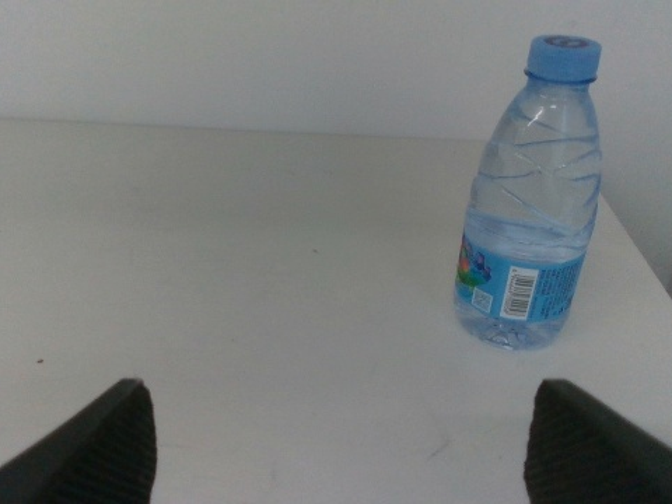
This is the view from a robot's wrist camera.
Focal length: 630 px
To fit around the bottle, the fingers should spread 6.0 cm.
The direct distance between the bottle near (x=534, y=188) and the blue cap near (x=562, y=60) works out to 6.1 cm.
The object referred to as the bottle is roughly 16.7 cm long.
